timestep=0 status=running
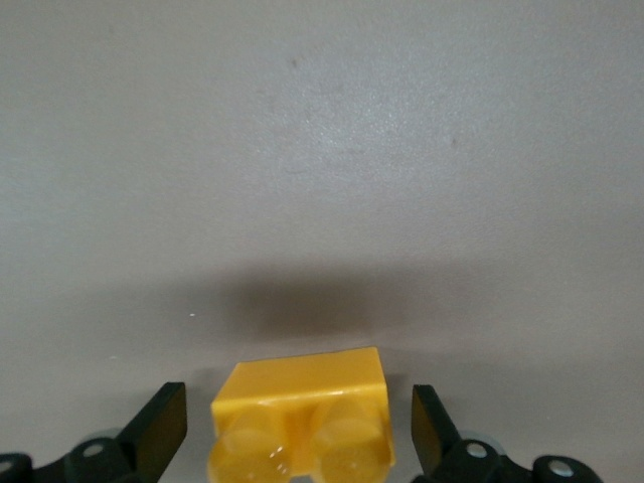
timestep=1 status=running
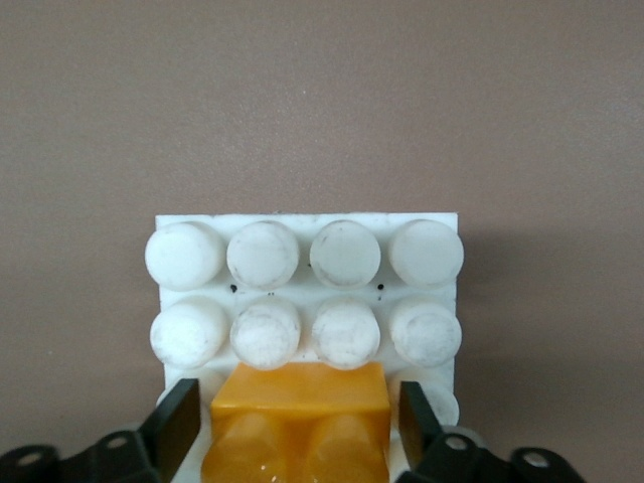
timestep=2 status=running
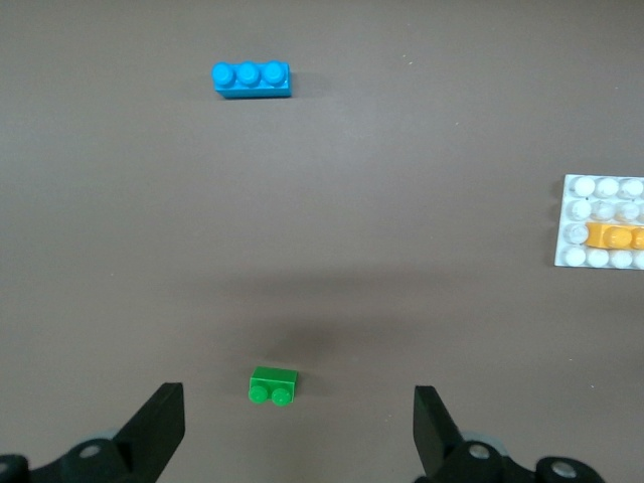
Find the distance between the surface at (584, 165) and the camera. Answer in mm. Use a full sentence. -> Measured from the camera, the surface at (584, 165) is 532 mm away.
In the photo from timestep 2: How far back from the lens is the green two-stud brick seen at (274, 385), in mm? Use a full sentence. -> From where the picture was taken, the green two-stud brick seen at (274, 385) is about 540 mm away.
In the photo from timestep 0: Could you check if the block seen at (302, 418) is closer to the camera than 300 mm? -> yes
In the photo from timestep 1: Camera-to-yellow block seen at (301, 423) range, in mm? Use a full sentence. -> The picture puts the yellow block seen at (301, 423) at a depth of 138 mm.
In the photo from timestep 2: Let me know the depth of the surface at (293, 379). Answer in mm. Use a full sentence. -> The estimated depth of the surface at (293, 379) from the camera is 553 mm.
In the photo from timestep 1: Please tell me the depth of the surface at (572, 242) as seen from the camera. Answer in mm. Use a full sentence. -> The depth at the surface at (572, 242) is 172 mm.
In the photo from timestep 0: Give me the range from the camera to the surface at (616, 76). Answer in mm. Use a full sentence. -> The picture puts the surface at (616, 76) at a depth of 157 mm.
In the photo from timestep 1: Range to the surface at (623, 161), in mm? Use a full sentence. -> The estimated depth of the surface at (623, 161) from the camera is 168 mm.
